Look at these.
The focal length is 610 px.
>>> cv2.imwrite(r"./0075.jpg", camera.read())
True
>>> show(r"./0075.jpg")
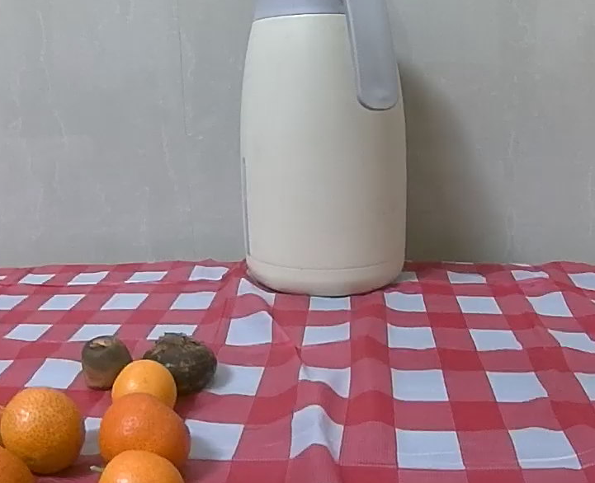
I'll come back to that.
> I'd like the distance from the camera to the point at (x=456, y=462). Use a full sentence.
The photo places the point at (x=456, y=462) at a depth of 252 mm.
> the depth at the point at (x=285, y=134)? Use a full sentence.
The z-distance from the camera to the point at (x=285, y=134) is 436 mm.
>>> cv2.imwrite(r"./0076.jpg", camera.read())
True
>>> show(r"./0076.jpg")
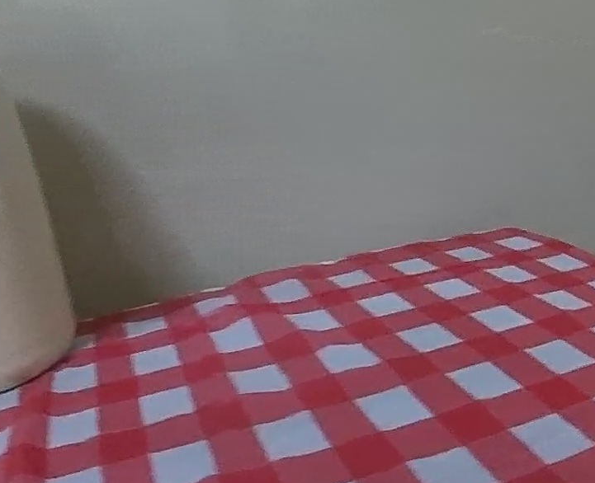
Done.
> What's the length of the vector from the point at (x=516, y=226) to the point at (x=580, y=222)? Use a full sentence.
As the crow flies, the point at (x=516, y=226) to the point at (x=580, y=222) is 97 mm.
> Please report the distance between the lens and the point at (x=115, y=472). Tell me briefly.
The point at (x=115, y=472) sits 274 mm from the camera.
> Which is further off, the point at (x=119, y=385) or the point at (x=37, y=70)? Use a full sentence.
Between the point at (x=37, y=70) and the point at (x=119, y=385), the one that lies farther from the camera is the point at (x=37, y=70).
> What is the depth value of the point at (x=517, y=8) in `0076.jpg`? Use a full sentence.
The distance between the lens and the point at (x=517, y=8) in `0076.jpg` is 584 mm.
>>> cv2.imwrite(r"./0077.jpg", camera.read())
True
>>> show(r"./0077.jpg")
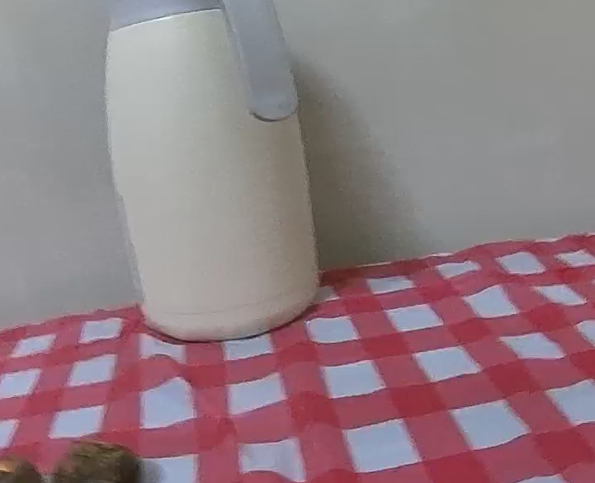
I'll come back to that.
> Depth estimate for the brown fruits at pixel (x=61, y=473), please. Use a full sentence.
The estimated depth of the brown fruits at pixel (x=61, y=473) from the camera is 242 mm.
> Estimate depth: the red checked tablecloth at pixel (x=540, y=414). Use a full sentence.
Seen from the camera, the red checked tablecloth at pixel (x=540, y=414) lies at a depth of 278 mm.
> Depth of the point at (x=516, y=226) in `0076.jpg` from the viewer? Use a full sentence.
The point at (x=516, y=226) in `0076.jpg` has a depth from the camera of 636 mm.
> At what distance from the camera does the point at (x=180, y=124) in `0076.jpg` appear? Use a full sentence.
The point at (x=180, y=124) in `0076.jpg` is at a depth of 509 mm.
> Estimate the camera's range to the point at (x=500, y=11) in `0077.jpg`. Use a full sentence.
In camera coordinates, the point at (x=500, y=11) in `0077.jpg` has a depth of 496 mm.
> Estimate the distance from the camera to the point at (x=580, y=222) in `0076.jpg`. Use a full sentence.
The point at (x=580, y=222) in `0076.jpg` lies at roughly 664 mm from the camera.
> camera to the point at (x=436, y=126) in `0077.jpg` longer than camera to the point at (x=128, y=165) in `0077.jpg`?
Yes
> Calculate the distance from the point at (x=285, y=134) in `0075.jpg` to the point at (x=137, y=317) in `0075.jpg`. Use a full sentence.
A straight line from the point at (x=285, y=134) in `0075.jpg` to the point at (x=137, y=317) in `0075.jpg` would be 168 mm long.
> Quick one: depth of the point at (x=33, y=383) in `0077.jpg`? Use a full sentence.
Along the camera's viewing axis, the point at (x=33, y=383) in `0077.jpg` is 370 mm out.
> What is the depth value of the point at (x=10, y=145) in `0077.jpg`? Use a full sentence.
The distance between the lens and the point at (x=10, y=145) in `0077.jpg` is 473 mm.
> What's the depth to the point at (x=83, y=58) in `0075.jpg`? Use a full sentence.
Measured from the camera, the point at (x=83, y=58) in `0075.jpg` is 572 mm away.
